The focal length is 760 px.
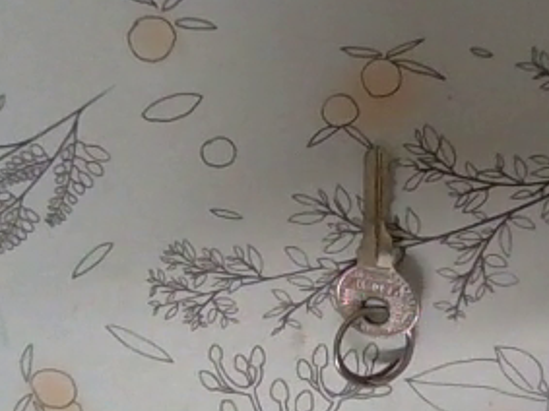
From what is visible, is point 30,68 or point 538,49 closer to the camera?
point 538,49

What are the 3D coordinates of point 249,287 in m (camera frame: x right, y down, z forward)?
(-0.004, 0.015, 0.142)

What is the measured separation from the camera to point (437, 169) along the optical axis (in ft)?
0.420

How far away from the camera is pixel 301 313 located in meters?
0.141

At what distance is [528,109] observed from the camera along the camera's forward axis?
0.122m

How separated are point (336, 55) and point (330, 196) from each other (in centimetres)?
2.5

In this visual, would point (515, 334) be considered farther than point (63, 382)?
No

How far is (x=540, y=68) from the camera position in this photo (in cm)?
11.9

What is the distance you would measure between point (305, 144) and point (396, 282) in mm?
29

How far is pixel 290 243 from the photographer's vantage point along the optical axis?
0.452 ft

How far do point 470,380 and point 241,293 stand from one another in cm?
4.5

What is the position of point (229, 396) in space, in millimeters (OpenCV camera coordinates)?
(-8, 37, 150)

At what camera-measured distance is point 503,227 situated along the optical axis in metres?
0.128

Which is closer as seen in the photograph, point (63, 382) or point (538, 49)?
point (538, 49)

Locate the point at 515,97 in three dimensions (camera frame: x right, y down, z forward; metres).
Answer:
(0.040, -0.018, 0.122)

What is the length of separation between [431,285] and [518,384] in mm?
25

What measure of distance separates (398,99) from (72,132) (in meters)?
0.059

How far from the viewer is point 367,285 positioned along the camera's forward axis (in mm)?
135

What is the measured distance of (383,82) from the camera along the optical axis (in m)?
0.126

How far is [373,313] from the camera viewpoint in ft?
0.449
